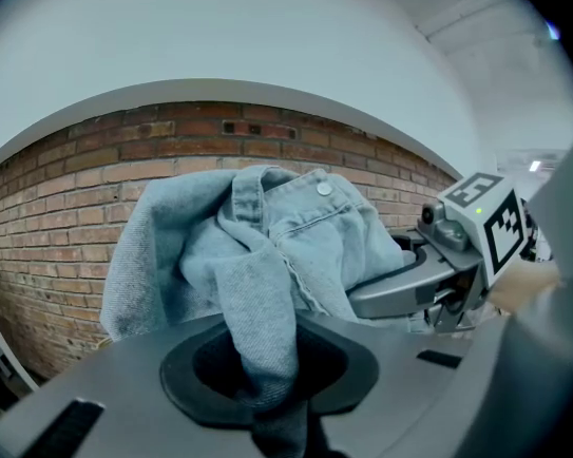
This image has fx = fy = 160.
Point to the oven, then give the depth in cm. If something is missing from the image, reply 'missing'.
missing
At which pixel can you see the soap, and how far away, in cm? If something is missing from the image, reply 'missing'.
missing
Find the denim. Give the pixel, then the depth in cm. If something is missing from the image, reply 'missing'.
258,275, 7.2 cm
